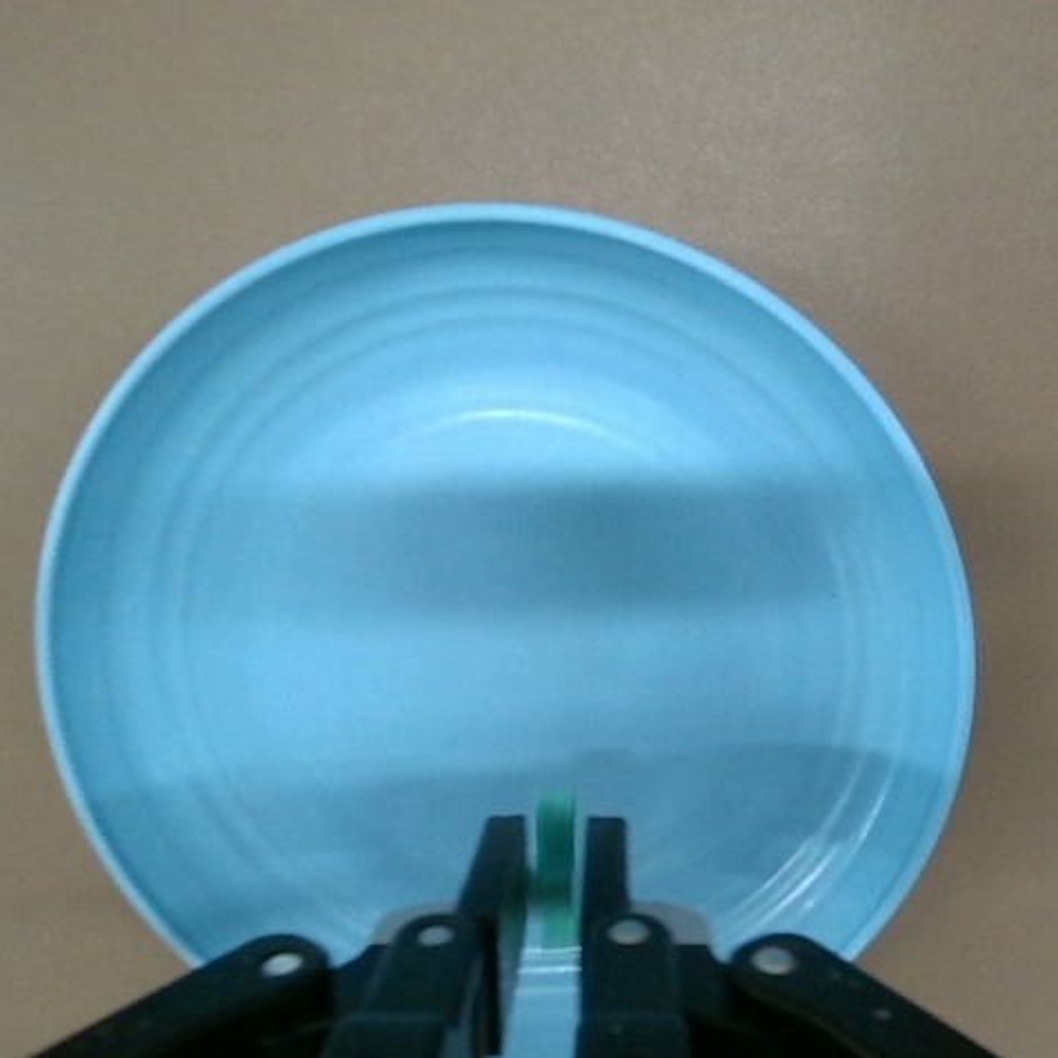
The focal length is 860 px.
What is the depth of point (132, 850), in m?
0.194
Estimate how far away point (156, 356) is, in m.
0.167
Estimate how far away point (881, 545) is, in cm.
17.9
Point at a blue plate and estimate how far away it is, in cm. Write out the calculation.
Position in the image: (483, 510)
Opposite edges: (40, 585), (960, 575)
Apparent span = √((960 − 40)² + (585 − 575)²) = 920 px
Actual span ≈ 18.8 cm
Depth = focal length × actual span ÷ apparent span = 860 × 18.8 ÷ 920 = 17.6 cm
